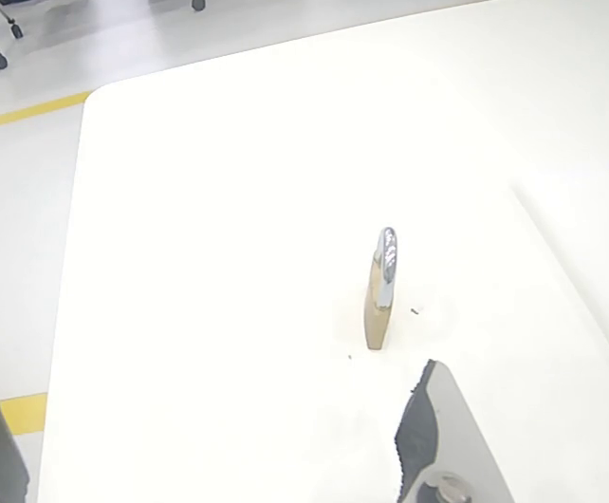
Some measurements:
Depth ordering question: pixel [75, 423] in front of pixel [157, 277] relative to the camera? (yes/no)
yes
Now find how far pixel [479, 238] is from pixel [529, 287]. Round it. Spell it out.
two inches
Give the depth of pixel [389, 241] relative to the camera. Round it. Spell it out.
ten inches
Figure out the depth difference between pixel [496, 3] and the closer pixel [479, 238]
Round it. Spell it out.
eight inches
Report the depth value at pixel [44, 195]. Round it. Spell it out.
fifty-eight inches
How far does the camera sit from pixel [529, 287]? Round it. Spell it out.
eleven inches
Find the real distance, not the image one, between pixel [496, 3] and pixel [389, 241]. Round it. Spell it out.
sixteen inches
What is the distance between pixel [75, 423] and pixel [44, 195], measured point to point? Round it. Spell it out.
fifty-nine inches
